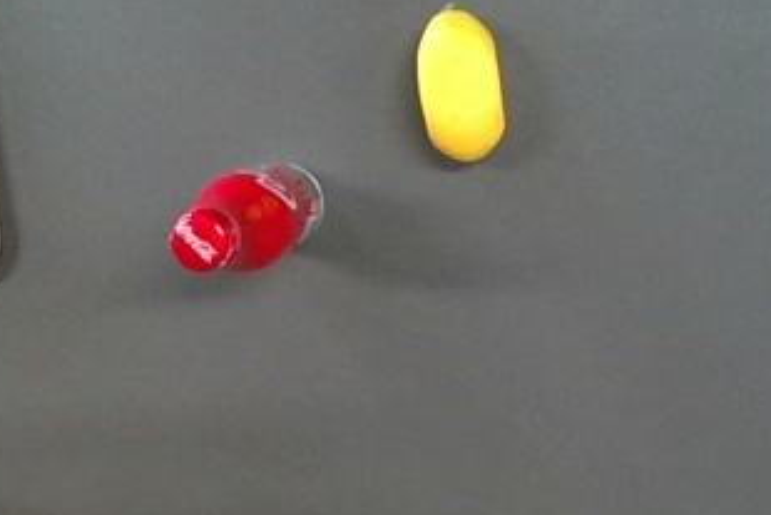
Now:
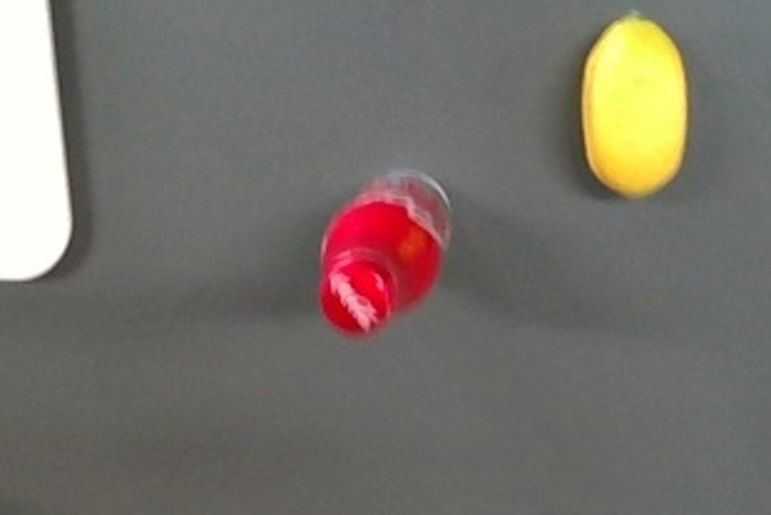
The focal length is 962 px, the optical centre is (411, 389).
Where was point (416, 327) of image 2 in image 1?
[303, 301]
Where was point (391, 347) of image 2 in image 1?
[284, 321]
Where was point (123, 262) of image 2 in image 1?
[45, 267]
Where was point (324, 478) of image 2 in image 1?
[240, 445]
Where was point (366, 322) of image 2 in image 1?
[209, 262]
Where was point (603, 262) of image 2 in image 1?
[459, 225]
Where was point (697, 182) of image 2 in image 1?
[528, 146]
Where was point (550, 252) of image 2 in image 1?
[412, 221]
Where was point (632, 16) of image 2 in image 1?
[448, 7]
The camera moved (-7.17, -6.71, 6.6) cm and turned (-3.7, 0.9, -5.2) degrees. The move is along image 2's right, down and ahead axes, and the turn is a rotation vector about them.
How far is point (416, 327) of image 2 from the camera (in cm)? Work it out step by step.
In image 1: (303, 301)
Lens distortion: small
Without the rotation = (303, 301) rotated by (3.7, -0.9, 5.2) degrees = (298, 228)
Shift in x = 298 − 416 = -118 px
Pixels from centre = 298 − 411 = -113 px
Depth = (focal length × move right − pixels from centre × move ahead) ÷ shift = (962 × (-7.17) − (-113) × 6.6) ÷ (-118) = (-6897.54 − (-745.8)) ÷ (-118) = -6151.74 ÷ (-118) = 52.1 cm
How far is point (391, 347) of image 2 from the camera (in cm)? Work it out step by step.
In image 1: (284, 321)
Lens distortion: small
Without the rotation = (284, 321) rotated by (3.7, -0.9, 5.2) degrees = (277, 246)
Shift in x = 277 − 391 = -114 px
Pixels from centre = 277 − 411 = -134 px
Depth = (focal length × move right − pixels from centre × move ahead) ÷ shift = (962 × (-7.17) − (-134) × 6.6) ÷ (-114) = (-6897.54 − (-884.4)) ÷ (-114) = -6013.14 ÷ (-114) = 52.7 cm
